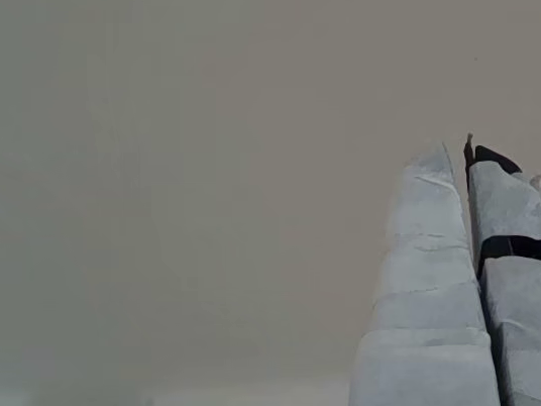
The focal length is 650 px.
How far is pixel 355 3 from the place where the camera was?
10.09 inches

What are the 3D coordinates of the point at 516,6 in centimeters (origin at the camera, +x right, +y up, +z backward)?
(9.5, 7.7, -23.8)

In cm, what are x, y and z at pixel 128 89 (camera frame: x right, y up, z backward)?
(-5.2, 4.4, -26.6)

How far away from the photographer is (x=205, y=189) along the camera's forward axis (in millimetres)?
240

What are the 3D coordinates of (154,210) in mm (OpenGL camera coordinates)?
(-39, -3, -242)

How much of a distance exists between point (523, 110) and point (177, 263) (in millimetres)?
132

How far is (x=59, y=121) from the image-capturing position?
0.267 meters

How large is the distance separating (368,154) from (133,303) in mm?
94

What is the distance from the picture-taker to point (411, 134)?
0.228m

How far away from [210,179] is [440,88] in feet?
0.293

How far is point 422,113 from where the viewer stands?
9.06 inches

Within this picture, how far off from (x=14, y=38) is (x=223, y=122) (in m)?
0.101

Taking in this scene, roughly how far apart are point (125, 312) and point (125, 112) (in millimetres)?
77

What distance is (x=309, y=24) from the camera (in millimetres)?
258

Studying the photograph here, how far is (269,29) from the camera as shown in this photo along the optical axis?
0.261 m

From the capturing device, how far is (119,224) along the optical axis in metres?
0.243

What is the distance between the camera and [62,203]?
9.93 inches

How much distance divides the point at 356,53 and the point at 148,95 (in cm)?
8.1
